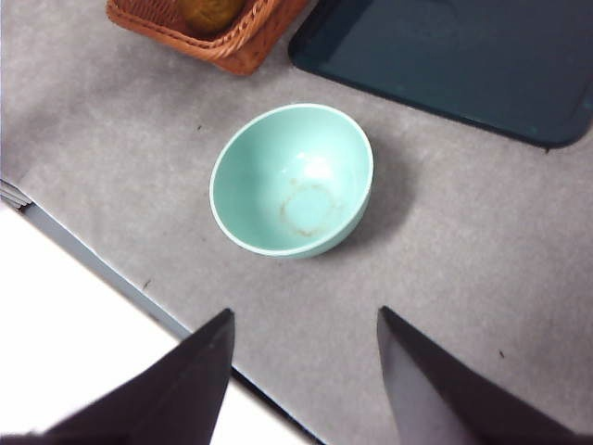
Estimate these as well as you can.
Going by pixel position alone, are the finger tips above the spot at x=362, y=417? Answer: Yes.
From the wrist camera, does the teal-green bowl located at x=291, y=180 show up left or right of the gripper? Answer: The teal-green bowl located at x=291, y=180? left.
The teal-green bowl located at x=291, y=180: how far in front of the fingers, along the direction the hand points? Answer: 23.6cm more.
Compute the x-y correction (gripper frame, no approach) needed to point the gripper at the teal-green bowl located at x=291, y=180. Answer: You'd move 1.1cm left and 2.3cm down.
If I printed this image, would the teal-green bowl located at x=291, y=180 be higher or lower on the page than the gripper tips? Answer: The teal-green bowl located at x=291, y=180 is higher in the image.
